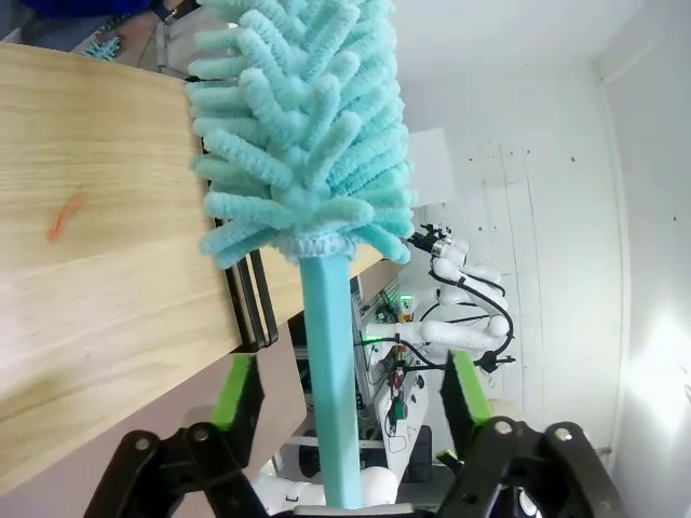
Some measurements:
Input: i need the depth for the fluffy teal duster at [308, 141]
Roughly is fine. Tell me briefly.
Output: That's 0.1 metres.
Input: closer to camera: pixel [558, 261] or pixel [36, 167]? Tell me briefly.
Output: Pixel [36, 167], I think.
Input: Pixel [533, 255]: less than 5 metres from camera? (yes/no)
Output: yes
Input: Estimate the distance that separates pixel [373, 344] and pixel [57, 163]. Roughly is fine. Tell me briefly.
Output: Around 1.9 metres.
Input: In this photo, does pixel [419, 463] lie less than 3.5 metres from the point the shot was taken from? (yes/no)
Output: yes
Input: In terms of distance to the camera, which is greater: pixel [278, 502] or pixel [57, 163]? Tell me briefly.
Output: Pixel [278, 502] is the more distant one.
Input: Estimate depth: pixel [373, 344]. Roughly is fine. Tell me briefly.
Output: Roughly 1.9 metres.
